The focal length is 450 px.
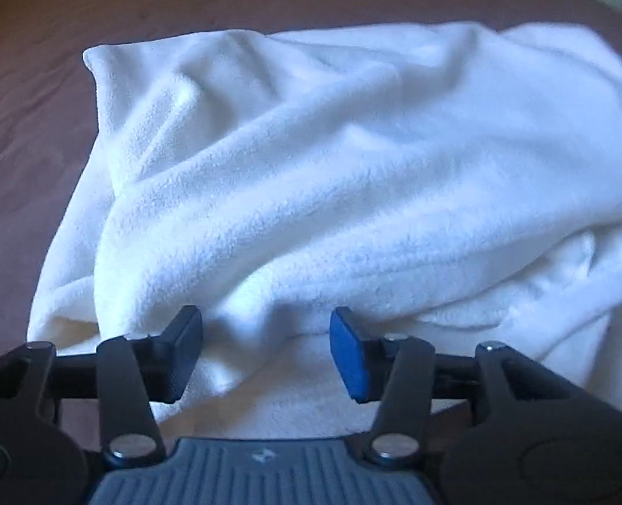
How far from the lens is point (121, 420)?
68 mm

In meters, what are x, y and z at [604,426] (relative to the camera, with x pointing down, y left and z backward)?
(0.031, -0.054, -0.064)

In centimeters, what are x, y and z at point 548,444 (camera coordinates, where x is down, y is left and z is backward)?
(3.2, -4.0, -6.2)

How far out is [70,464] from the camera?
5.4 cm

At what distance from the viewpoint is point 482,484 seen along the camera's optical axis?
0.06 m

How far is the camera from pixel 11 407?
0.06m

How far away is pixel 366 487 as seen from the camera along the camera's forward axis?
0.187ft

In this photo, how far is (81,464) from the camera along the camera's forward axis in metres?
0.05

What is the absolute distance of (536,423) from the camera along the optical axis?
6.8 cm

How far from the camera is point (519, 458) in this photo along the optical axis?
60 millimetres

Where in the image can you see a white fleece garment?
[354, 179]

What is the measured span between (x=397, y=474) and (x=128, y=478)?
39mm
